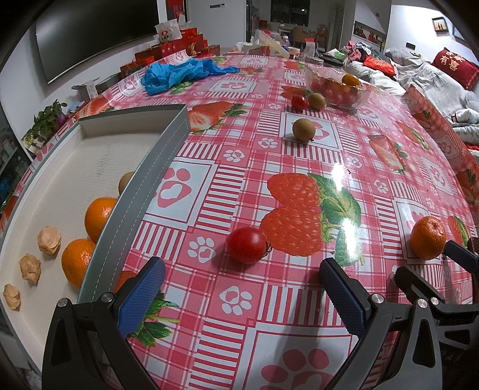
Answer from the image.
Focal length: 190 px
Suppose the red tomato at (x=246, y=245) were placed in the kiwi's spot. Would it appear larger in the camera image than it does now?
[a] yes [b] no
[b]
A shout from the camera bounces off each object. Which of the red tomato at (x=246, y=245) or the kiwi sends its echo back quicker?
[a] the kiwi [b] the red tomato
[b]
